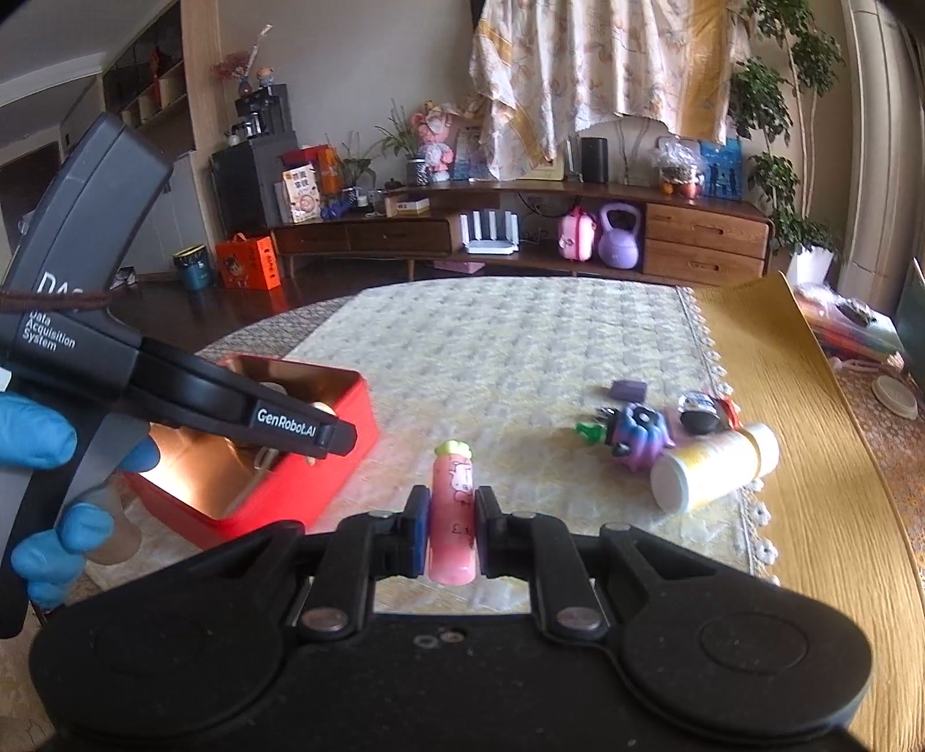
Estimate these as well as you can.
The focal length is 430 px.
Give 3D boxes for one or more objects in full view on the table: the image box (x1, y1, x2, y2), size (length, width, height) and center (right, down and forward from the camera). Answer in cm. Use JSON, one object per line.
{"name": "white plastic bottle", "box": [650, 423, 780, 513], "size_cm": [11.1, 3.7, 4.5], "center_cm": [19.2, 7.2, 27.3]}

